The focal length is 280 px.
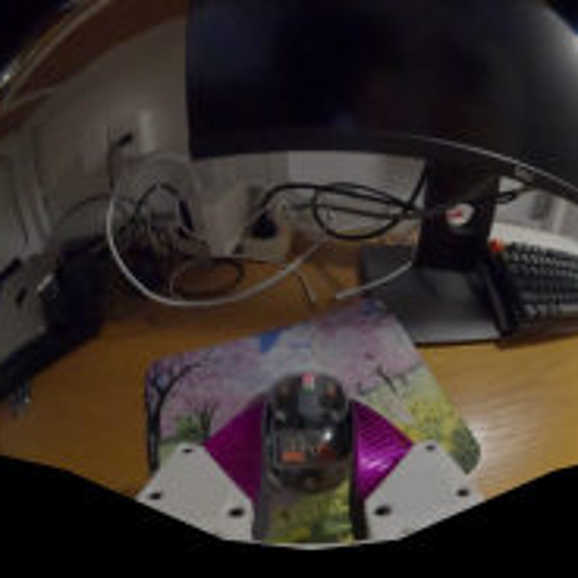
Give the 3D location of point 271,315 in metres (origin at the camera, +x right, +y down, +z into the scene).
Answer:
(-0.020, 0.030, 0.311)

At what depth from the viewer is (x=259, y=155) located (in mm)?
376

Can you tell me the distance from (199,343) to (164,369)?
4.8cm

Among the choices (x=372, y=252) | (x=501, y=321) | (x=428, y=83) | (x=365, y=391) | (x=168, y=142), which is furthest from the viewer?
(x=168, y=142)

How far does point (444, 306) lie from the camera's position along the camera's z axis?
284 millimetres

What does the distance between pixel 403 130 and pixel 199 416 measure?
282 mm

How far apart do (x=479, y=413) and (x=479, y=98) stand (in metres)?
0.273

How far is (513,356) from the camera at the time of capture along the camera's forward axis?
8.89 inches

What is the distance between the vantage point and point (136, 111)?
13.80 inches

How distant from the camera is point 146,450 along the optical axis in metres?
0.184

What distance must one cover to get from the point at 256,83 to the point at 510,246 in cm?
35.1

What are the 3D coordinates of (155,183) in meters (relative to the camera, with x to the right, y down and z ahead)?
(-0.264, -0.206, 0.464)

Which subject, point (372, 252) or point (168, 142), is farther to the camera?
point (168, 142)

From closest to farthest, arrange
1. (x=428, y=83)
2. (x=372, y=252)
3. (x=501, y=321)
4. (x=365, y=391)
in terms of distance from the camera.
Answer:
(x=428, y=83), (x=365, y=391), (x=501, y=321), (x=372, y=252)

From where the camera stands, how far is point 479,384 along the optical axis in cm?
21.0

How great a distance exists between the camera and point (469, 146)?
0.521 ft

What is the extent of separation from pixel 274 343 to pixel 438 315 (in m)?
0.183

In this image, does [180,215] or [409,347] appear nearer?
[409,347]

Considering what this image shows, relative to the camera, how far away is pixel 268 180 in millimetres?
390

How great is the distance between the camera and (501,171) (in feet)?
0.535

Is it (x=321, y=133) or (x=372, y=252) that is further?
(x=372, y=252)

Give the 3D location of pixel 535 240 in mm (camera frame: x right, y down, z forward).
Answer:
(422, -92, 322)

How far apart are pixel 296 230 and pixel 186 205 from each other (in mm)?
184
